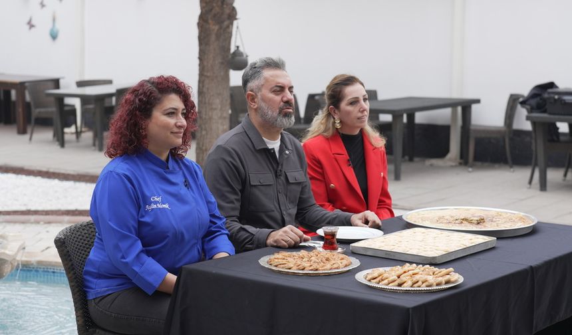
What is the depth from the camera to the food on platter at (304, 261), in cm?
305.5
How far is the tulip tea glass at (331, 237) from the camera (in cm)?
331.4
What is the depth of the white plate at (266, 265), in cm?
296.1
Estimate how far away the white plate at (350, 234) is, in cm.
366.0
